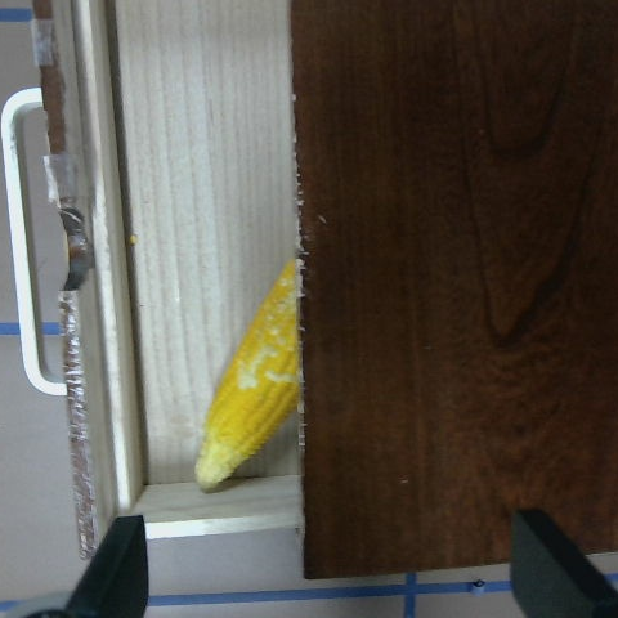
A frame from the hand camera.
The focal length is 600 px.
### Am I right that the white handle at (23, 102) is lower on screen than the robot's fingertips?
No.

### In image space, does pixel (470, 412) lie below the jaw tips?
No.

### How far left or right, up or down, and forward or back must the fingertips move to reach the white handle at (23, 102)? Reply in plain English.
147 millimeters left, 149 millimeters up and 170 millimeters forward in the gripper frame.

